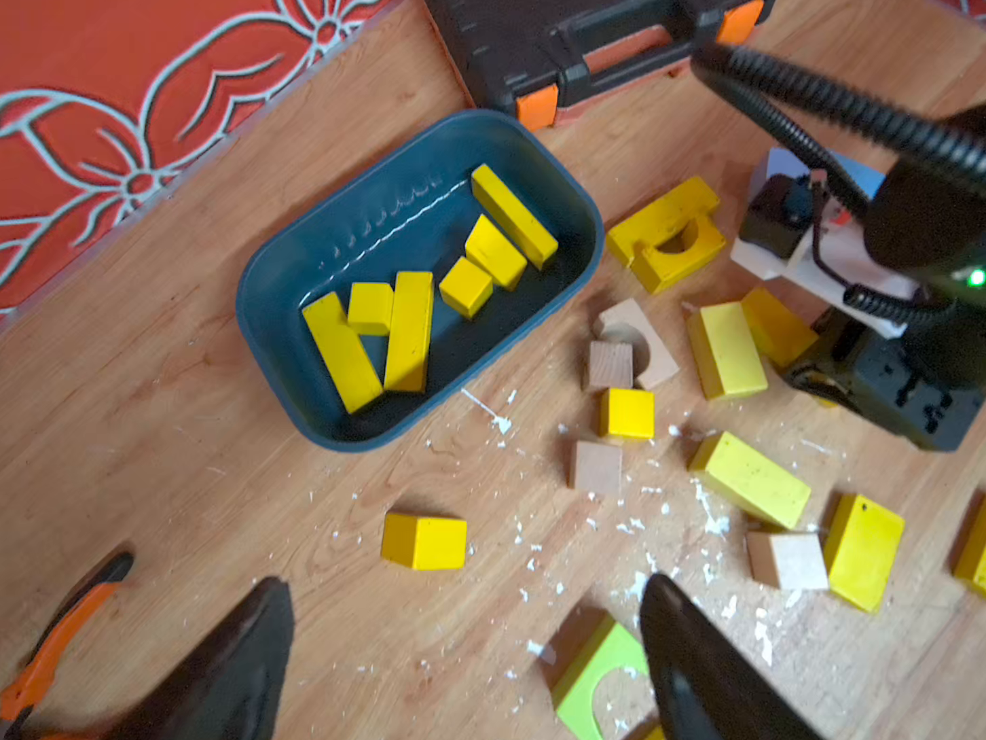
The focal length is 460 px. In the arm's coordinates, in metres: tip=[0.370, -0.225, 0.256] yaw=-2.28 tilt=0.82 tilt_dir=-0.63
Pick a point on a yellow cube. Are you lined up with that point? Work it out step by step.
Yellow cube: at (423, 540)
Spot straight below the gripper: (491, 541)
Offset right in the picture ≈ -0.044 m
Offset up in the picture ≈ 0.002 m
Picture right, in the arm's axes = (cos(yaw), sin(yaw)) = (cos(-2.28), sin(-2.28)) = (-0.651, -0.759)
Picture up, in the arm's axes = (-sin(yaw), cos(yaw)) = (0.759, -0.651)
Move = offset right × picture right + offset up × picture up = -0.044 × (-0.651, -0.759) + 0.002 × (0.759, -0.651) = (0.030, 0.032) m
Goal = tip + move = (0.370, -0.225) + (0.030, 0.032) = (0.400, -0.193) m
Length of the move = √(0.030² + 0.032²) = 0.044 m
Lined up (within 0.02 m)? 0.044 ≥ 0.02, so no
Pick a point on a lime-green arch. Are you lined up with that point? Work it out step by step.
Lime-green arch: at (594, 679)
Spot straight below the gripper: (491, 541)
Offset right in the picture ≈ 0.059 m
Offset up in the picture ≈ -0.068 m
Picture right, in the arm's axes = (cos(yaw), sin(yaw)) = (cos(-2.28), sin(-2.28)) = (-0.651, -0.759)
Picture up, in the arm's axes = (-sin(yaw), cos(yaw)) = (0.759, -0.651)
Move = offset right × picture right + offset up × picture up = 0.059 × (-0.651, -0.759) + (-0.068) × (0.759, -0.651) = (-0.090, -0.001) m
Goal = tip + move = (0.370, -0.225) + (-0.090, -0.001) = (0.280, -0.226) m
Length of the move = √((-0.090)² + (-0.001)²) = 0.090 m
Lined up (within 0.02 m)? 0.090 ≥ 0.02, so no
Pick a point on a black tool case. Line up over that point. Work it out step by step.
Black tool case: at (543, 8)
Spot straight below the gripper: (491, 541)
Offset right in the picture ≈ 0.053 m
Offset up in the picture ≈ 0.384 m
Picture right, in the arm's axes = (cos(yaw), sin(yaw)) = (cos(-2.28), sin(-2.28)) = (-0.651, -0.759)
Picture up, in the arm's axes = (-sin(yaw), cos(yaw)) = (0.759, -0.651)
Move = offset right × picture right + offset up × picture up = 0.053 × (-0.651, -0.759) + 0.384 × (0.759, -0.651) = (0.257, -0.290) m
Goal = tip + move = (0.370, -0.225) + (0.257, -0.290) = (0.627, -0.515) m
Length of the move = √(0.257² + (-0.290)²) = 0.387 m
Lined up to begin with (within 0.02 m)? 0.387 ≥ 0.02, so no
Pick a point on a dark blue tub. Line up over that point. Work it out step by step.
Dark blue tub: at (339, 226)
Spot straight below the gripper: (491, 541)
Offset right in the picture ≈ -0.113 m
Offset up in the picture ≈ 0.214 m
Picture right, in the arm's axes = (cos(yaw), sin(yaw)) = (cos(-2.28), sin(-2.28)) = (-0.651, -0.759)
Picture up, in the arm's axes = (-sin(yaw), cos(yaw)) = (0.759, -0.651)
Move = offset right × picture right + offset up × picture up = -0.113 × (-0.651, -0.759) + 0.214 × (0.759, -0.651) = (0.236, -0.054) m
Goal = tip + move = (0.370, -0.225) + (0.236, -0.054) = (0.606, -0.279) m
Length of the move = √(0.236² + (-0.054)²) = 0.242 m
Lined up to begin with (within 0.02 m)? 0.242 ≥ 0.02, so no
